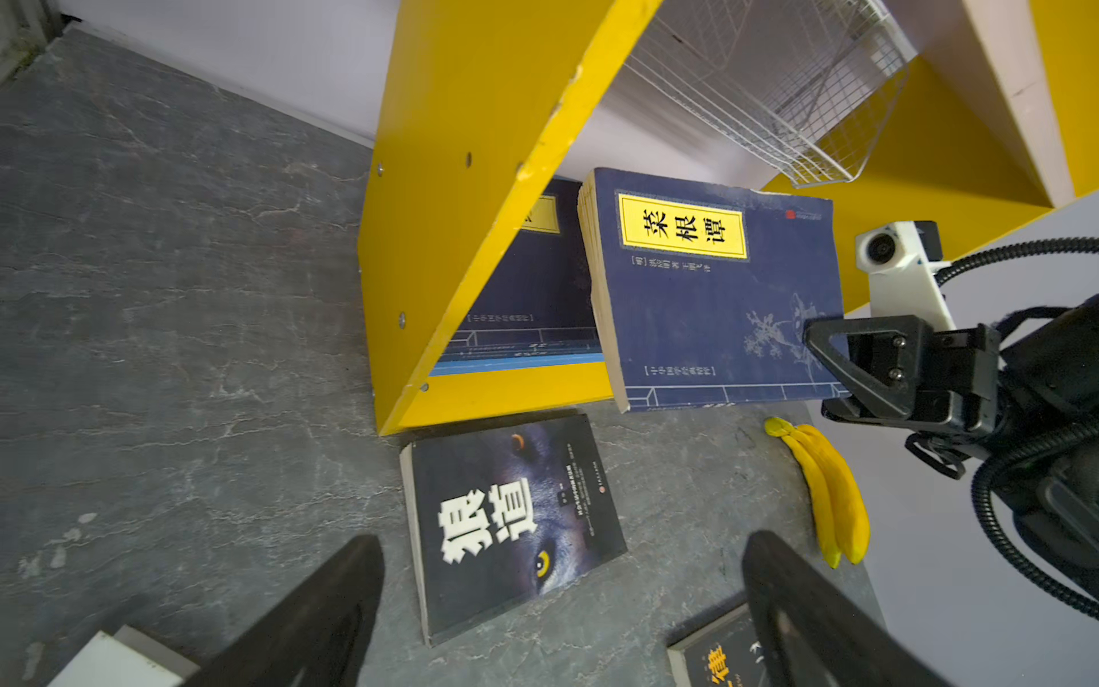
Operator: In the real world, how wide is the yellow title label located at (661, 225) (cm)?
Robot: roughly 3.0 centimetres
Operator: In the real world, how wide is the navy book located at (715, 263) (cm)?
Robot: roughly 13.1 centimetres
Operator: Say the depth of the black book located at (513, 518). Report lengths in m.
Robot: That's 0.362 metres.
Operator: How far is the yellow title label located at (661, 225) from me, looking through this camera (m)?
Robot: Its depth is about 0.229 metres.
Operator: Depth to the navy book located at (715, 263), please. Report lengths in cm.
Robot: Somewhere near 23.7 centimetres.
